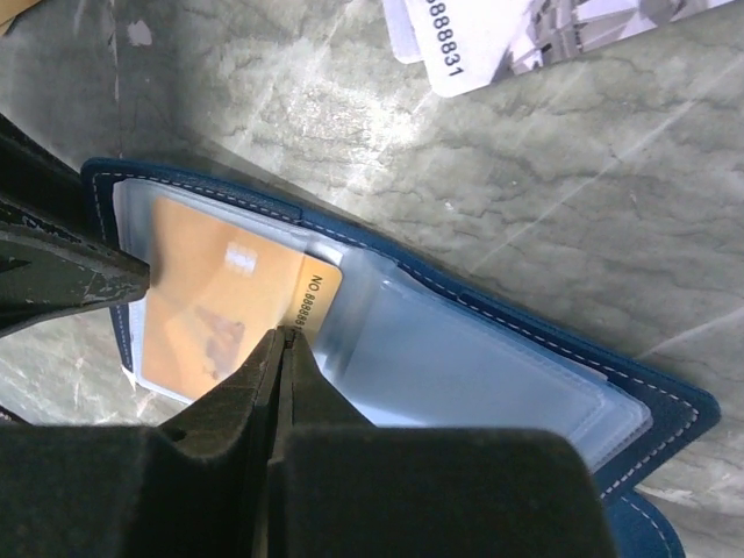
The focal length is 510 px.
Scanning the photo from top to bottom, which of the orange-gold credit card at (238,285) or the white card at (413,57) would you reach last?
The orange-gold credit card

Using the usual image convention with the origin at the top-left corner, which has a greater row index: the white card at (413,57) or the orange-gold credit card at (238,285)?
The orange-gold credit card

Suppose each object is pasted where the other one was. Is the wallet at (437,357) now to the right or left of the orange-gold credit card at (238,285)?
Left

Is there more horizontal room between the orange-gold credit card at (238,285) and the left edge of the photo than between it and the right edge?
No

If I nudge the wallet at (437,357) horizontally to increase its separation from the gripper, does it move right or left?
Right

